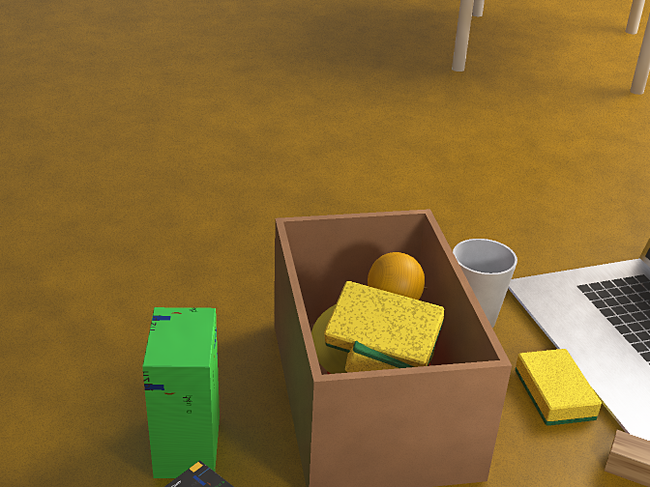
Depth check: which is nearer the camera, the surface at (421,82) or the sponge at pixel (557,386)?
It's the sponge at pixel (557,386).

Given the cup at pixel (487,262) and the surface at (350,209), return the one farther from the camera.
The surface at (350,209) is farther.

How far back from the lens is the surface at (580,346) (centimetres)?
The depth is 115.5 centimeters.

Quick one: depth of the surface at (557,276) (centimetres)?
Somewhere near 128.4 centimeters.

